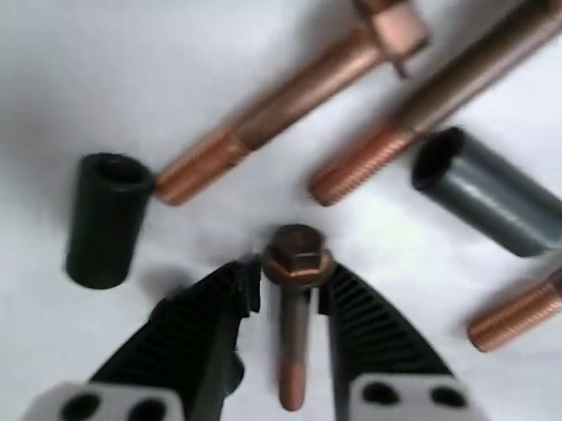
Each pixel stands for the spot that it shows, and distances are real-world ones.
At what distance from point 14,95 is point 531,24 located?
0.111m

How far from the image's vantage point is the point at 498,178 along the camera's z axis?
0.078 metres

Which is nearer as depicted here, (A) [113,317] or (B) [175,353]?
(B) [175,353]

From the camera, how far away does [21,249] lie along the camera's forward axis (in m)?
0.117

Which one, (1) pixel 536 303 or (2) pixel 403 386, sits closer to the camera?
(2) pixel 403 386

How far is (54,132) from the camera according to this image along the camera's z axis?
0.324ft

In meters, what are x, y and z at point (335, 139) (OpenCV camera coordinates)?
(0.013, -0.017, 0.093)

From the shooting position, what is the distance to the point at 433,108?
3.06 inches

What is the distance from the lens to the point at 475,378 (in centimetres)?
12.4

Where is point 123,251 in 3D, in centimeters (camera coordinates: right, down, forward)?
(-4.0, 1.0, 10.1)

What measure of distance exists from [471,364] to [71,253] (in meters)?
0.118

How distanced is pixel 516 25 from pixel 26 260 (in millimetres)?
136

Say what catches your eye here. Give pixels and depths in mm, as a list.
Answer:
- held bolt (294, 341): 117 mm
- white table (176, 70): 89 mm
- black sleeve (105, 220): 93 mm
- grey sleeve (493, 202): 80 mm

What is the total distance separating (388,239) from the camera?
10.4 centimetres

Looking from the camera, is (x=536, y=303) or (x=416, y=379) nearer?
(x=416, y=379)

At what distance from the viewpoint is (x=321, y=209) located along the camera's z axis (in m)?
0.101

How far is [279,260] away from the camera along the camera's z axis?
100 millimetres

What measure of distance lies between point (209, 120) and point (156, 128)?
1.3 centimetres
